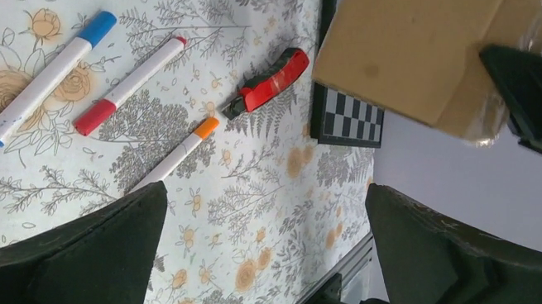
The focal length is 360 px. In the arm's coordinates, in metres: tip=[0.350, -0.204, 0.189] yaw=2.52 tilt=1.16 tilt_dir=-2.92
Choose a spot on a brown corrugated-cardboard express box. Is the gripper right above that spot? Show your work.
Brown corrugated-cardboard express box: pixel (443, 0)
Where the gripper would land: (57, 158)
Offset right in the image ≈ 0.199 m
Offset up in the image ≈ 0.120 m
Image right, in the arm's axes = (cos(yaw), sin(yaw)) = (cos(2.52), sin(2.52)) = (-0.813, 0.582)
Image up, in the arm's axes = (-sin(yaw), cos(yaw)) = (-0.582, -0.813)
Move = offset right · image right + offset up · image up = 0.199 · (-0.813, 0.582) + 0.120 · (-0.582, -0.813) = (-0.232, 0.018) m
New position = tip + move = (0.350, -0.204) + (-0.232, 0.018) = (0.118, -0.186) m
Distance to move = √((-0.232)² + 0.018²) = 0.233 m
Lined up (within 0.02 m)? 0.233 ≥ 0.02, so no
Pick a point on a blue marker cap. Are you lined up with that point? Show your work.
Blue marker cap: pixel (102, 24)
Where the gripper would land: (57, 158)
Offset right in the image ≈ 0.031 m
Offset up in the image ≈ 0.095 m
Image right, in the arm's axes = (cos(yaw), sin(yaw)) = (cos(2.52), sin(2.52)) = (-0.813, 0.582)
Image up, in the arm's axes = (-sin(yaw), cos(yaw)) = (-0.582, -0.813)
Move = offset right · image right + offset up · image up = 0.031 · (-0.813, 0.582) + 0.095 · (-0.582, -0.813) = (-0.080, -0.059) m
New position = tip + move = (0.350, -0.204) + (-0.080, -0.059) = (0.270, -0.263) m
Distance to move = √((-0.080)² + (-0.059)²) = 0.099 m
Lined up (within 0.02 m)? 0.099 ≥ 0.02, so no
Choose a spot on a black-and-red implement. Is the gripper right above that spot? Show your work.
Black-and-red implement: pixel (262, 87)
Where the gripper would land: (57, 158)
Offset right in the image ≈ 0.218 m
Offset up in the image ≈ 0.058 m
Image right, in the arm's axes = (cos(yaw), sin(yaw)) = (cos(2.52), sin(2.52)) = (-0.813, 0.582)
Image up, in the arm's axes = (-sin(yaw), cos(yaw)) = (-0.582, -0.813)
Move = offset right · image right + offset up · image up = 0.218 · (-0.813, 0.582) + 0.058 · (-0.582, -0.813) = (-0.211, 0.080) m
New position = tip + move = (0.350, -0.204) + (-0.211, 0.080) = (0.139, -0.124) m
Distance to move = √((-0.211)² + 0.080²) = 0.226 m
Lined up (within 0.02 m)? 0.226 ≥ 0.02, so no
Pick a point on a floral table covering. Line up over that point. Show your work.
Floral table covering: pixel (265, 223)
Where the gripper would land: (57, 158)
Offset right in the image ≈ 0.259 m
Offset up in the image ≈ -0.120 m
Image right, in the arm's axes = (cos(yaw), sin(yaw)) = (cos(2.52), sin(2.52)) = (-0.813, 0.582)
Image up, in the arm's axes = (-sin(yaw), cos(yaw)) = (-0.582, -0.813)
Move = offset right · image right + offset up · image up = 0.259 · (-0.813, 0.582) + (-0.120) · (-0.582, -0.813) = (-0.141, 0.248) m
New position = tip + move = (0.350, -0.204) + (-0.141, 0.248) = (0.209, 0.044) m
Distance to move = √((-0.141)² + 0.248²) = 0.285 m
Lined up to begin with (within 0.02 m)? 0.285 ≥ 0.02, so no
